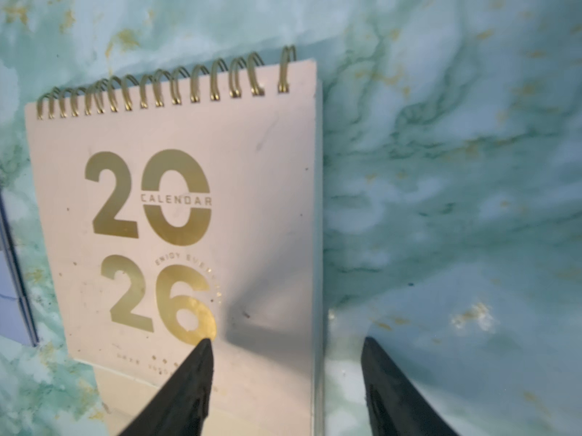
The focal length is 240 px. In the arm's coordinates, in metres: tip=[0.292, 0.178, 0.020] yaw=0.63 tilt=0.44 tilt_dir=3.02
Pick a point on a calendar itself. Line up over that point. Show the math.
Calendar itself: at (176, 161)
Spot straight below the gripper: (282, 352)
Gap right in the image ~ -0.041 m
Gap up in the image ~ 0.069 m
Image right, in the arm's axes = (cos(yaw), sin(yaw)) = (cos(0.63), sin(0.63)) = (0.808, 0.589)
Image up, in the arm's axes = (-sin(yaw), cos(yaw)) = (-0.589, 0.808)
Move = gap right * image right + gap up * image up = -0.041 * (0.808, 0.589) + 0.069 * (-0.589, 0.808) = (-0.074, 0.032) m
Goal = tip + move = (0.292, 0.178) + (-0.074, 0.032) = (0.218, 0.210) m
Length of the move = sqrt((-0.074)**2 + 0.032**2) = 0.081 m
Lined up to begin with (within 0.02 m)? 0.081 >= 0.02, so no
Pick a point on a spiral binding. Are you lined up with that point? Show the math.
Spiral binding: at (108, 82)
Spot straight below the gripper: (282, 352)
Gap right in the image ~ -0.079 m
Gap up in the image ~ 0.101 m
Image right, in the arm's axes = (cos(yaw), sin(yaw)) = (cos(0.63), sin(0.63)) = (0.808, 0.589)
Image up, in the arm's axes = (-sin(yaw), cos(yaw)) = (-0.589, 0.808)
Move = gap right * image right + gap up * image up = -0.079 * (0.808, 0.589) + 0.101 * (-0.589, 0.808) = (-0.123, 0.035) m
Goal = tip + move = (0.292, 0.178) + (-0.123, 0.035) = (0.169, 0.213) m
Length of the move = sqrt((-0.123)**2 + 0.035**2) = 0.128 m
Lined up (within 0.02 m)? 0.128 >= 0.02, so no
